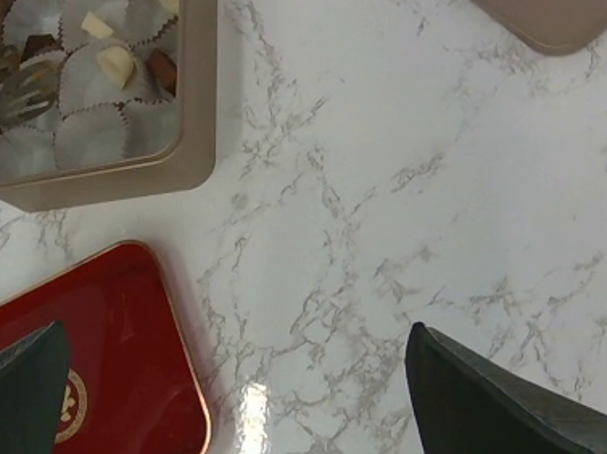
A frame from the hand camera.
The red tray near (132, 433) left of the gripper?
yes
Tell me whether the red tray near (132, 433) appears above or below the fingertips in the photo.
below
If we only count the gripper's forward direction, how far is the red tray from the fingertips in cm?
10.6 centimetres
